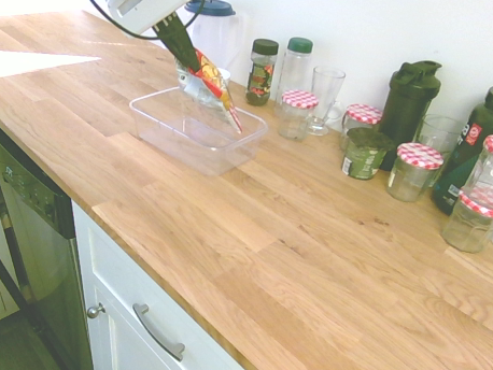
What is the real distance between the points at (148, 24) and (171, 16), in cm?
4.8
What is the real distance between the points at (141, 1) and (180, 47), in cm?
9.0
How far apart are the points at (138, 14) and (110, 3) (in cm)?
6.3
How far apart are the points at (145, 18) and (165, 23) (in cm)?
3.6
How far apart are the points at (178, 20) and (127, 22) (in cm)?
9.8
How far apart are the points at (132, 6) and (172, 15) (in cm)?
7.1
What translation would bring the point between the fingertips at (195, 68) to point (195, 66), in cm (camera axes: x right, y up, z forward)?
0.0, 0.0, -1.0
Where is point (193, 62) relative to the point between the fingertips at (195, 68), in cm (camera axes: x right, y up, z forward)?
-0.3, 0.4, -1.4
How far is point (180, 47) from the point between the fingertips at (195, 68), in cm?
4.6
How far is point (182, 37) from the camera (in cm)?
69.4
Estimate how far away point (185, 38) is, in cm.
69.9
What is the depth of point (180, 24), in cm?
68.7
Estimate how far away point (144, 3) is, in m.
0.665
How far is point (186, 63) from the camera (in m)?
0.718
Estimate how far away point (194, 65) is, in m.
0.719
